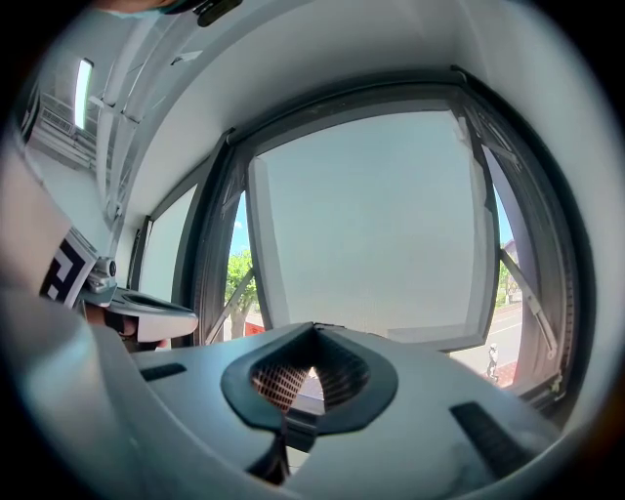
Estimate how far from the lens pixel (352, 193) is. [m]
Maybe 0.421 m.
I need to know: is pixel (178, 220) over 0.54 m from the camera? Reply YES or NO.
YES
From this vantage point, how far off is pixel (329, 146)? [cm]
43.2 cm, roughly.
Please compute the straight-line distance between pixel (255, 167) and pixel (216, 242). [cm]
About 34.7 cm.
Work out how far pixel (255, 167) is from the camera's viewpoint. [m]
0.539 m.
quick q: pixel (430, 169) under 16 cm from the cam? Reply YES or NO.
NO
